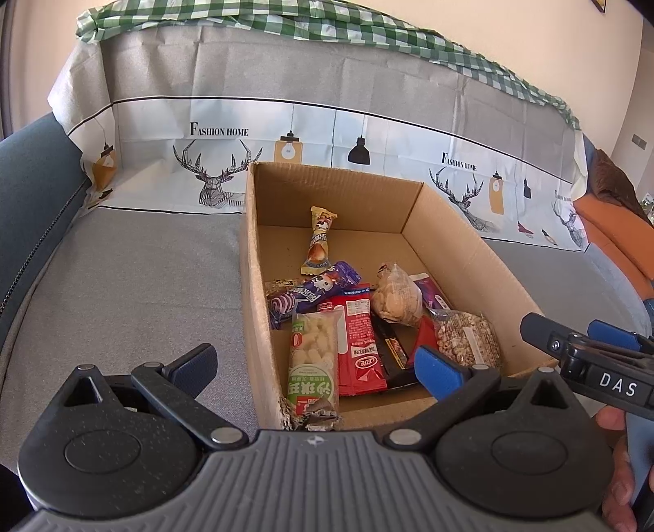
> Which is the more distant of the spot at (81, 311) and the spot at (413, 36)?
the spot at (413, 36)
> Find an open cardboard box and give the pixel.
(251, 262)
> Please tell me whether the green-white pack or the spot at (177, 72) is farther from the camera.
the spot at (177, 72)
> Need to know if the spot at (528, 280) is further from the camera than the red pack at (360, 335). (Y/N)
Y
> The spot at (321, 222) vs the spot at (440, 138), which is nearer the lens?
the spot at (321, 222)
